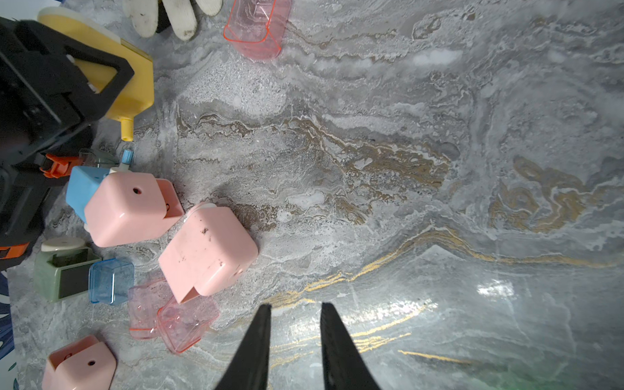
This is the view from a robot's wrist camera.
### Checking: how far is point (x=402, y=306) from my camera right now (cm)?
19.5

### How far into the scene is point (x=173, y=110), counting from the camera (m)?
0.292

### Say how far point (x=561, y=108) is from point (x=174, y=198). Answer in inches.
14.6

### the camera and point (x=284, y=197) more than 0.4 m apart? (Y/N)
N

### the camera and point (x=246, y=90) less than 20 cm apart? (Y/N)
N

